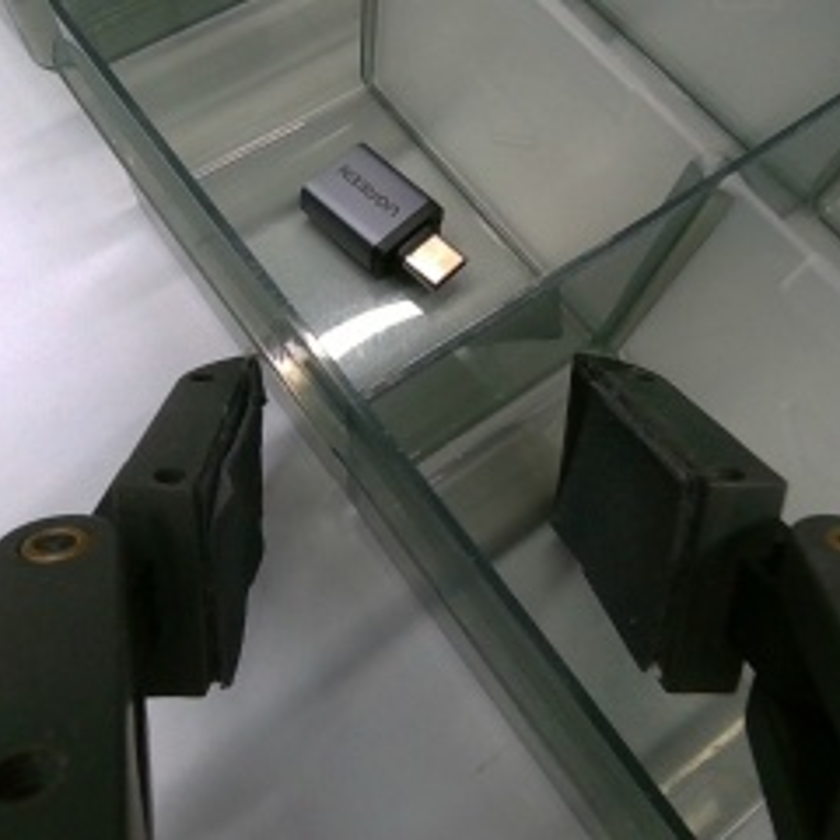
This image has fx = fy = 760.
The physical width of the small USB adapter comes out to 1.5 centimetres.
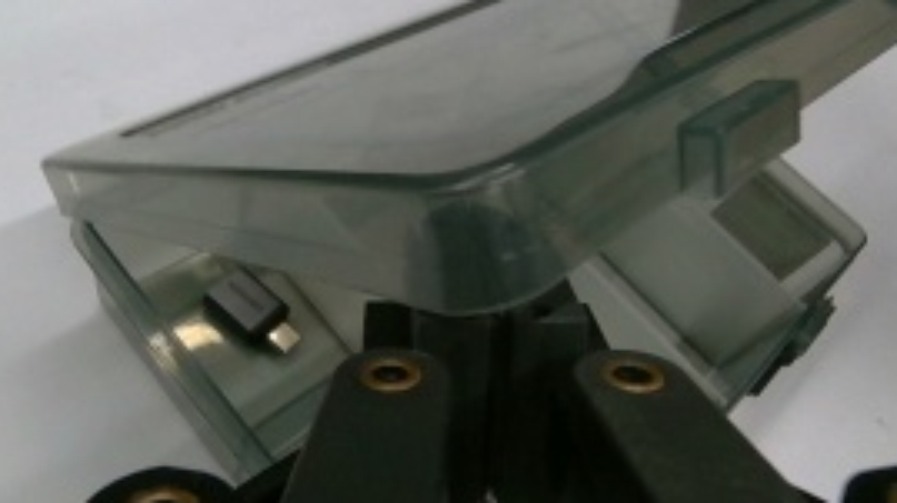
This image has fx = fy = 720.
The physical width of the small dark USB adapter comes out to 1.4 centimetres.
